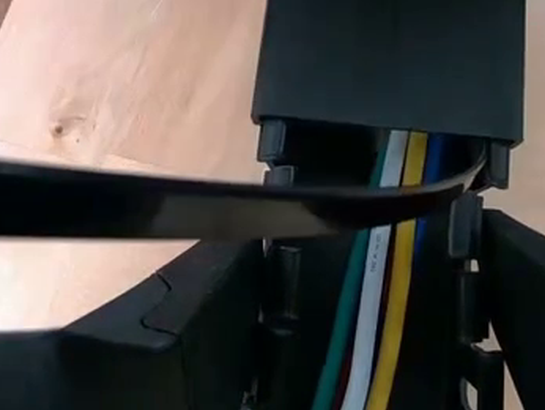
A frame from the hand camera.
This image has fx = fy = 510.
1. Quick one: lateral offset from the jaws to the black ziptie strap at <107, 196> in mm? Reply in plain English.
Taken left-right from the claw, the black ziptie strap at <107, 196> is located 29 millimetres left.
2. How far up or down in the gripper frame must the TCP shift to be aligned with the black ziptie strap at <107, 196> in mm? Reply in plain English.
The up/down move of the end effector in its own frame that lines it up with the black ziptie strap at <107, 196> is 36 millimetres up.
